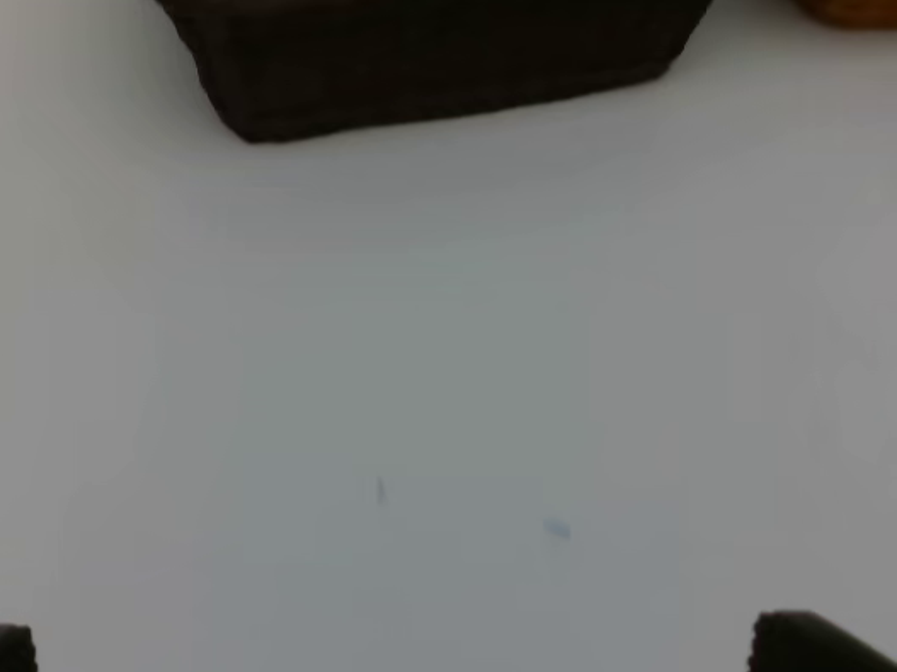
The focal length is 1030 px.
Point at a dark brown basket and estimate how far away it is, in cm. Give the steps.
Location: (293, 67)
Edge pixels: (198, 63), (669, 63)
Size in the image = 669 - 198 = 471 px
Real size ≈ 21.8 cm
Distance from the camera = focal length × real size / size in the image = 1030 × 21.8 / 471 = 47.7 cm
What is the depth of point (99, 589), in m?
0.367
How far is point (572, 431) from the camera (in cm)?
40.1
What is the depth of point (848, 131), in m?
0.481
